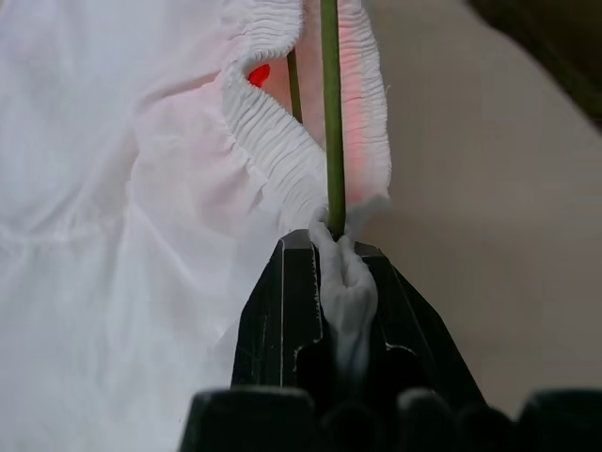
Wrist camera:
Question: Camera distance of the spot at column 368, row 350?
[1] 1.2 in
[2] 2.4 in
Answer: [2] 2.4 in

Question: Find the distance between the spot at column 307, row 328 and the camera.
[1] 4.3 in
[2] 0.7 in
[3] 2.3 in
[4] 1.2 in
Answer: [3] 2.3 in

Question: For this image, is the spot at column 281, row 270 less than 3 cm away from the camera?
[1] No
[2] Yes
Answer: [1] No

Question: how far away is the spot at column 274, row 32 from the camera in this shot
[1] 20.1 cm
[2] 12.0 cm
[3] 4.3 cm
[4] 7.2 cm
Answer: [2] 12.0 cm

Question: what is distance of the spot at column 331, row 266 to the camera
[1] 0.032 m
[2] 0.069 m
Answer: [2] 0.069 m

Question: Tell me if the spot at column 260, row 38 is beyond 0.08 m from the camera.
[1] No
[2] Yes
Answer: [2] Yes

